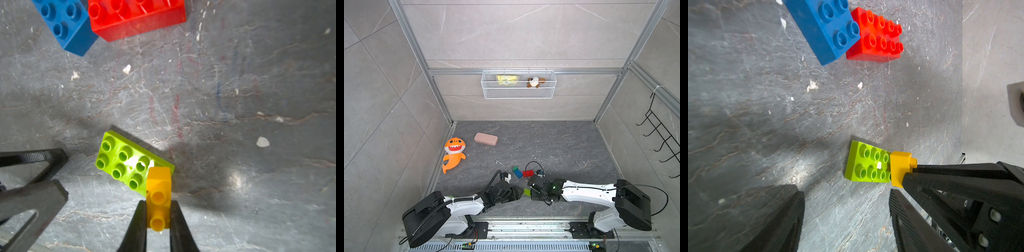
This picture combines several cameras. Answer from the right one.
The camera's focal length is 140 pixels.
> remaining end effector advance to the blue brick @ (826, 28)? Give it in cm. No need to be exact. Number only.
4
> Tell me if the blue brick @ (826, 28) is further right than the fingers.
nope
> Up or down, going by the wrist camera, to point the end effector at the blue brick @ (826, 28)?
up
